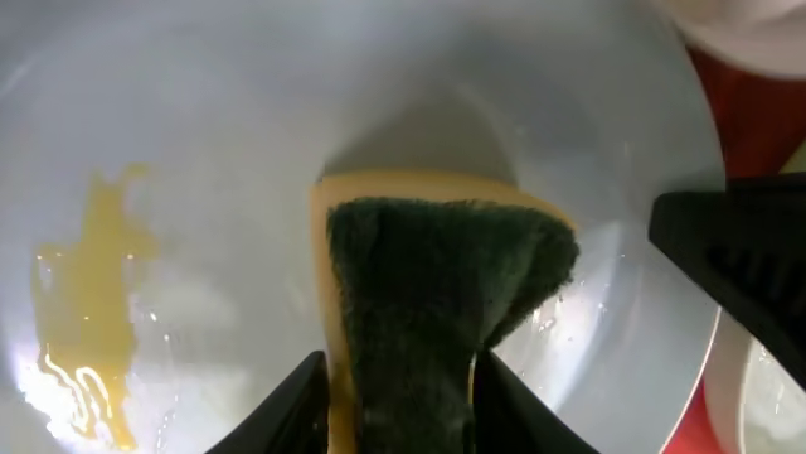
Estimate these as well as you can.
Operator: Do we move right or left to line up with the white plate at (253, 95)?
Robot: left
Operator: How far is it, along the gripper's heading, from the fingertips to the white plate at (253, 95), in centimetres? Round it. Number only.
Robot: 2
